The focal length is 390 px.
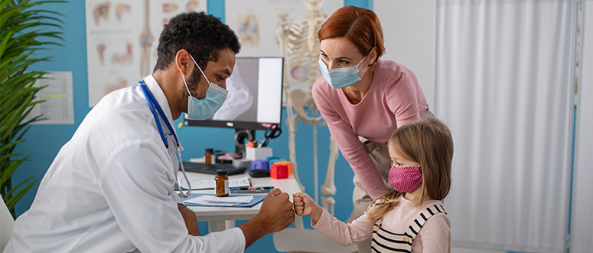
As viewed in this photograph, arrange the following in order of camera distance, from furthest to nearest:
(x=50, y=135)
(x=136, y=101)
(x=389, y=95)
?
(x=50, y=135) > (x=389, y=95) > (x=136, y=101)

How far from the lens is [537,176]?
2.73 meters

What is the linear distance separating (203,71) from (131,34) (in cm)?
212

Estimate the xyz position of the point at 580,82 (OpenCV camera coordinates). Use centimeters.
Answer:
(190, -29, 262)

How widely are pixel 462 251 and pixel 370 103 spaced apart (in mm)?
1880

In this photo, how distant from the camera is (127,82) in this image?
120 inches

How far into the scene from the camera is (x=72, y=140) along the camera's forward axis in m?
1.04

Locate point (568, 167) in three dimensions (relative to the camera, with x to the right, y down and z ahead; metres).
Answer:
(1.87, 0.28, 2.69)

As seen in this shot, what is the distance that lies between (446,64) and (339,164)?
109 cm

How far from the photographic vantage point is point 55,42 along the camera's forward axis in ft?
9.98

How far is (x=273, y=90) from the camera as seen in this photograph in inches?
86.5

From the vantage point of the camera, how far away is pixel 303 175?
10.3 ft

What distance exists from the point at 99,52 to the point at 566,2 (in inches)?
133

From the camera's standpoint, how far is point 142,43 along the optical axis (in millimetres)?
3027

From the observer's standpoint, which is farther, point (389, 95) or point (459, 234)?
point (459, 234)

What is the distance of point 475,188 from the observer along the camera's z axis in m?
2.84

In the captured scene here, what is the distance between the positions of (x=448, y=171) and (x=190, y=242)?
871 millimetres

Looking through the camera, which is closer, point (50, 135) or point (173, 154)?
point (173, 154)

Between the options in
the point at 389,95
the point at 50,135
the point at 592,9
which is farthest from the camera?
the point at 50,135

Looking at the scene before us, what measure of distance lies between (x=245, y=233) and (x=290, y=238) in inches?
27.3

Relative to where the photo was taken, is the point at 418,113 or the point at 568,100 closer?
the point at 418,113

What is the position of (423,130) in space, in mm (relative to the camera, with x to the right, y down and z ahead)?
(427, 14, 1313)

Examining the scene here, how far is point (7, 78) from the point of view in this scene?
2701 millimetres
